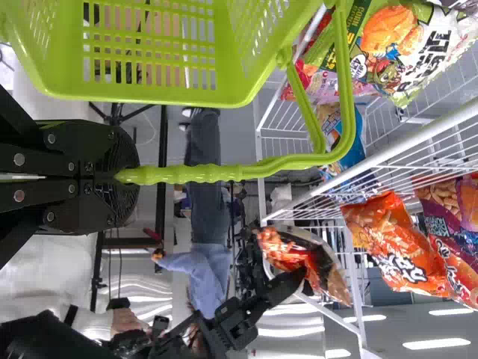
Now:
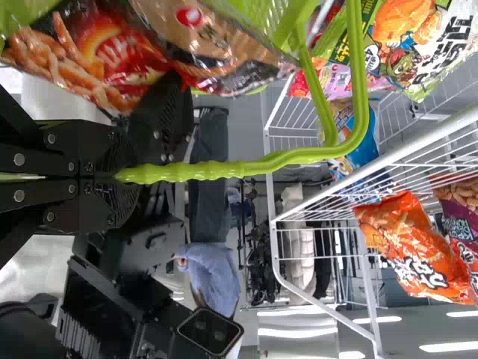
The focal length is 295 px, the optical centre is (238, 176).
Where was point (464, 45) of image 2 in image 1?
[443, 57]
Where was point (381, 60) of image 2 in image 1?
[368, 69]
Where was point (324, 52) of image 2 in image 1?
[315, 60]
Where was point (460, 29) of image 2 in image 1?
[440, 42]
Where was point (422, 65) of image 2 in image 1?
[405, 74]
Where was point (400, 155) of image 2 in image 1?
[386, 157]
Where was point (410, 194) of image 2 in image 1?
[393, 194]
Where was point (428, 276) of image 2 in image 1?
[409, 271]
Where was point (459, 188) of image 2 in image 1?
[437, 188]
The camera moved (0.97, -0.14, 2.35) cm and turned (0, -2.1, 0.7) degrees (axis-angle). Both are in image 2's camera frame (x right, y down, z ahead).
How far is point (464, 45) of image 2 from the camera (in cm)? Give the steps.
Match in image 1: (443, 57)
Lens distortion: small
Without the rotation = (443, 57) rotated by (0, 2.1, -0.7) degrees = (458, 51)
Disparity in x = 458 − 464 = -6 px, too small to triangulate
Depth ≈ 42.9 cm
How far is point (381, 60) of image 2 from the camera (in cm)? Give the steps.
Match in image 1: (368, 69)
Lens distortion: small
Without the rotation = (368, 69) rotated by (0, 2.1, -0.7) degrees = (380, 66)
Disparity in y = 66 − 60 = 6 px, too small to triangulate
Depth ≈ 43.7 cm
